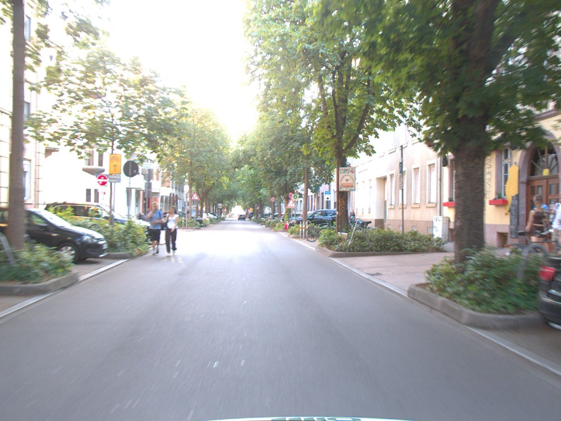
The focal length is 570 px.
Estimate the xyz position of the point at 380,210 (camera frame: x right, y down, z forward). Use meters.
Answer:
(7.20, 0.02, 40.72)

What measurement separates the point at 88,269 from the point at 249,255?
6.79m

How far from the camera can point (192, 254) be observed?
20443 mm

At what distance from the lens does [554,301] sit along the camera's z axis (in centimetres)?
610

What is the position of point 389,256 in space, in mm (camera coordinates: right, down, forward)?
(3665, 1483, 18965)

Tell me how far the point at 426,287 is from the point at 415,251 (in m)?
9.62

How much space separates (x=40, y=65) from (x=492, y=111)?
31.7 feet

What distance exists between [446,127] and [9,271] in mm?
8253

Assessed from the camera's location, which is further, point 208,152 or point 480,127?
point 208,152

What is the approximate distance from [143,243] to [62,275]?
9.60 metres

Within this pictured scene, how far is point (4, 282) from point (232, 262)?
7681 mm

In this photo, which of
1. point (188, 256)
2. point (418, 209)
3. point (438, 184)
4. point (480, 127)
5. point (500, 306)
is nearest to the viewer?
point (500, 306)

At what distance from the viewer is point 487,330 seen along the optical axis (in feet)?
24.7

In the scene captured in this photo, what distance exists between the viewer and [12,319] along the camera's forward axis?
8.35 metres

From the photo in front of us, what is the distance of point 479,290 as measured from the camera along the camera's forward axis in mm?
8225

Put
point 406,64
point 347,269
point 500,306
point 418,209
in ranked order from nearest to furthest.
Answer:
point 500,306 → point 406,64 → point 347,269 → point 418,209

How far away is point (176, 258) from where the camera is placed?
18753mm

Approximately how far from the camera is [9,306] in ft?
30.1

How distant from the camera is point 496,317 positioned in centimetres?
751

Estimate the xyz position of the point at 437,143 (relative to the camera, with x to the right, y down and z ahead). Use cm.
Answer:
(271, -110, 974)

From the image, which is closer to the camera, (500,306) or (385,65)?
(500,306)

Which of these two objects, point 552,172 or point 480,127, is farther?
point 552,172

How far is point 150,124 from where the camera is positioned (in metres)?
18.1
